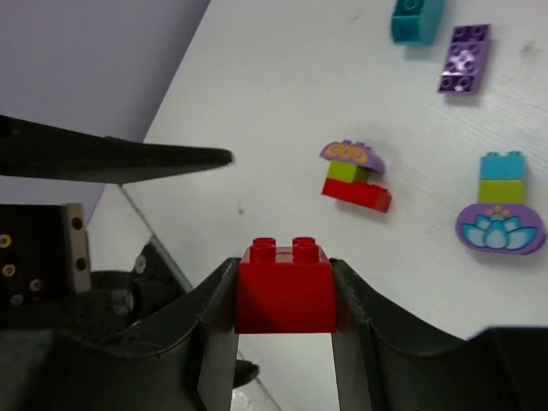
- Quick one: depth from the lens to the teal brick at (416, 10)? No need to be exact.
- It's about 36 centimetres away.
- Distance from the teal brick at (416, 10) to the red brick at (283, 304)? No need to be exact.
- Straight line: 34 centimetres.
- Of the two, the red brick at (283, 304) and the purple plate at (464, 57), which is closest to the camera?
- Closer: the red brick
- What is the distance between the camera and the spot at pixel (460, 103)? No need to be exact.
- 36 centimetres or so.
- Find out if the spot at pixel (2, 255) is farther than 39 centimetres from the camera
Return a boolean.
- False
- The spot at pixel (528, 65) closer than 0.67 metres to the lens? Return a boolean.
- True
